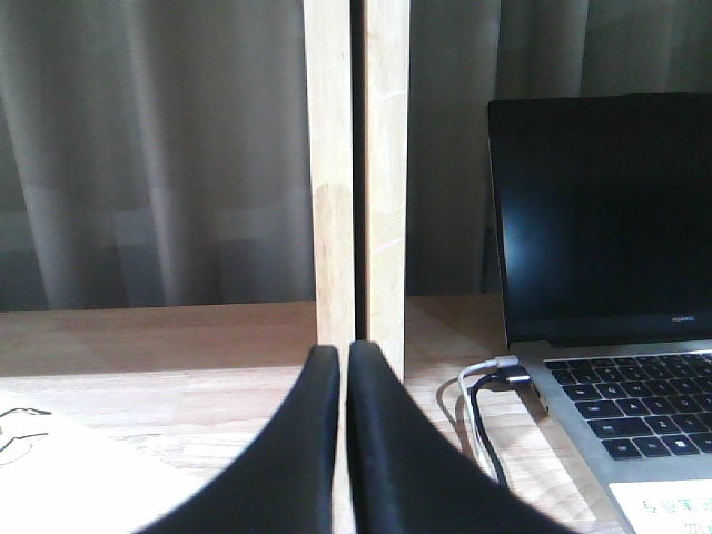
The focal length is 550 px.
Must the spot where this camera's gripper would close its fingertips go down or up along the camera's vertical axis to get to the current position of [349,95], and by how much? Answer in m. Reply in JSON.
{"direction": "up", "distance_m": 0.090}

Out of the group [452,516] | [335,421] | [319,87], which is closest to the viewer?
[452,516]

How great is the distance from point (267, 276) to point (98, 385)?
0.241 metres

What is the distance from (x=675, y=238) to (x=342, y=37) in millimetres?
400

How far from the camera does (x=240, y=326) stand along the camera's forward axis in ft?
1.794

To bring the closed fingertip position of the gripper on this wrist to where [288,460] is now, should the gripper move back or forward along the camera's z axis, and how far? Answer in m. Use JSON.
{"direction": "back", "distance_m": 0.046}

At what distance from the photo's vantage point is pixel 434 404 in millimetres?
416

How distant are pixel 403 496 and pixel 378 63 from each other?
191 mm

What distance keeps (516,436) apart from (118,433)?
0.918 ft

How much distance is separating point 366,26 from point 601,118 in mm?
352

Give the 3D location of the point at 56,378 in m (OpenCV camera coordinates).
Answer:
(-0.242, 0.113, 0.466)

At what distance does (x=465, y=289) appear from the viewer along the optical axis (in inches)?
25.50

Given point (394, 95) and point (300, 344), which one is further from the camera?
point (300, 344)

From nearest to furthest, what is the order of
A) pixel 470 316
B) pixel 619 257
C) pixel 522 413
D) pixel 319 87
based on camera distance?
pixel 319 87 → pixel 522 413 → pixel 619 257 → pixel 470 316

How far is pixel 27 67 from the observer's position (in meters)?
0.562

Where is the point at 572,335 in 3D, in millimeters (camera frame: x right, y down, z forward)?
(193, 78, 470)

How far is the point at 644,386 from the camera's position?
1.335 feet

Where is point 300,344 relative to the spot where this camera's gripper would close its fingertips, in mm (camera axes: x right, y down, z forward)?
(-40, 63, 388)

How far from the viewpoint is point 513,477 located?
1.138 feet

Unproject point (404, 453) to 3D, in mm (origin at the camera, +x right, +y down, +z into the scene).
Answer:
(8, 29, 76)

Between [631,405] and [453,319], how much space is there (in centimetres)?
18.3

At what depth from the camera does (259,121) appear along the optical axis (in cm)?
60.1

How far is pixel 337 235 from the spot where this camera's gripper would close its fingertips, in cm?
12.9

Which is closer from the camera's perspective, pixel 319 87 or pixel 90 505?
pixel 319 87

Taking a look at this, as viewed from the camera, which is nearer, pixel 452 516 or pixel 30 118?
pixel 452 516

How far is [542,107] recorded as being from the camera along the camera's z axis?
49.3 cm

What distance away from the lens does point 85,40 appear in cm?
56.2
